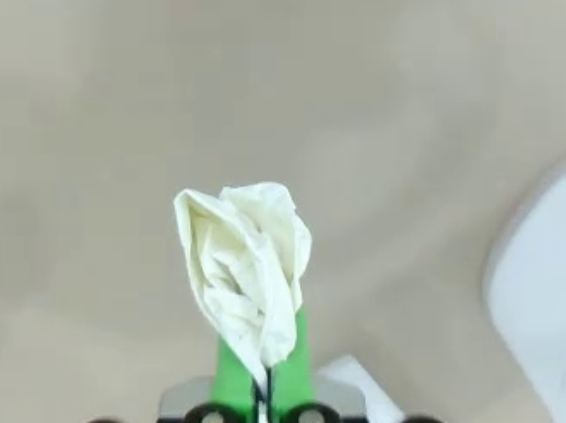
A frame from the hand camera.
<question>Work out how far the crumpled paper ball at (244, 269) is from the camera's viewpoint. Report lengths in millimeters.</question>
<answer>About 124 mm from the camera.</answer>
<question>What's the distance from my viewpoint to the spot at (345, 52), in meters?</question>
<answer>About 0.260 m from the camera.</answer>
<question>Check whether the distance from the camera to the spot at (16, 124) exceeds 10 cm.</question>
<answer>yes</answer>
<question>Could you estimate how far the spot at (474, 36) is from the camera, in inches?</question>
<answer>That's 10.4 in.</answer>
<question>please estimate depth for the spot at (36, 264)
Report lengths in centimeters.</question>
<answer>28.8 cm, roughly.</answer>
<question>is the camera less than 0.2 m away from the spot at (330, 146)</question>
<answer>no</answer>
